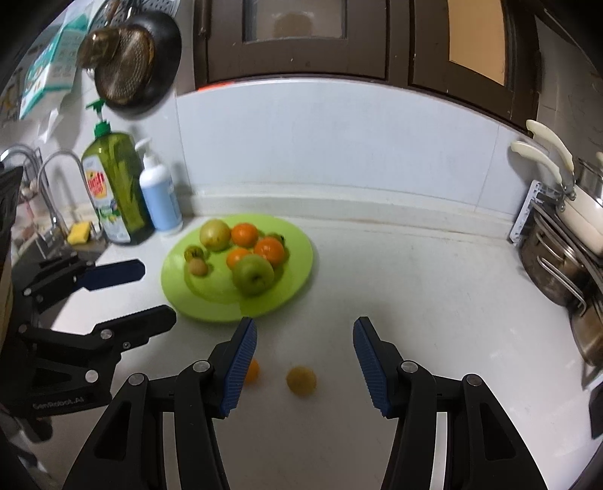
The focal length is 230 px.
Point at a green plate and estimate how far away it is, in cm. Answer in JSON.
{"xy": [210, 298], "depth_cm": 27.4}
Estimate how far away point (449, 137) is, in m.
0.303
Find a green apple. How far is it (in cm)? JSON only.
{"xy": [252, 273], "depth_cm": 25.7}
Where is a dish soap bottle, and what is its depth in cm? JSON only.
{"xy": [155, 179], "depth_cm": 31.1}
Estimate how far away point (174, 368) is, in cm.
20.4
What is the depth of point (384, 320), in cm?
26.0
